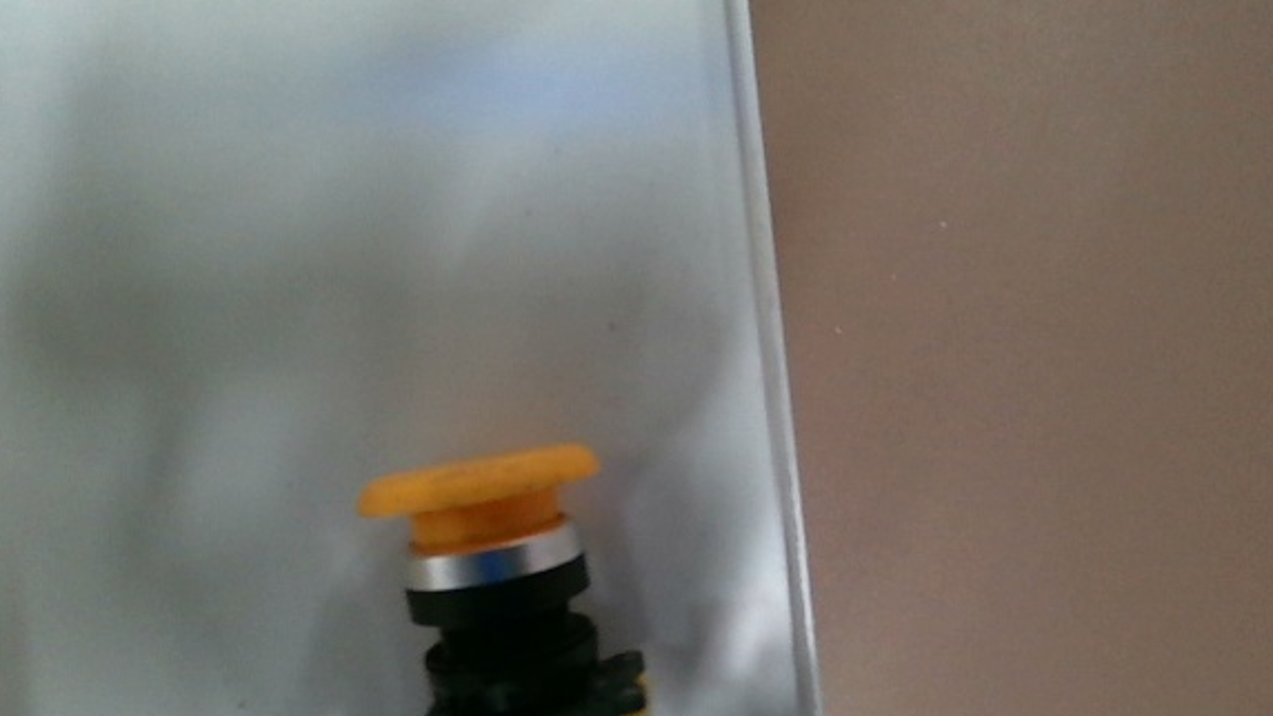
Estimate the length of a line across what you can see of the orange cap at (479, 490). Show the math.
Physical size: about 1.5 cm
Edges: (474, 461), (489, 546)
Size in pixels = sqrt((489 - 474)^2 + (546 - 461)^2) = 86 px
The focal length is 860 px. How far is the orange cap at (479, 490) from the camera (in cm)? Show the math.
Depth = focal length * physical size / size in pixels = 860 * 1.5 / 86 = 15.0 cm
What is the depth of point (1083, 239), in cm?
32.5
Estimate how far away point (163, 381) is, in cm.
16.3
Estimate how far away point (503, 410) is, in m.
0.164
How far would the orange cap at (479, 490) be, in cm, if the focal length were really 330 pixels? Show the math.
Depth = focal length * physical size / size in pixels = 330 * 1.5 / 86 = 5.8 cm
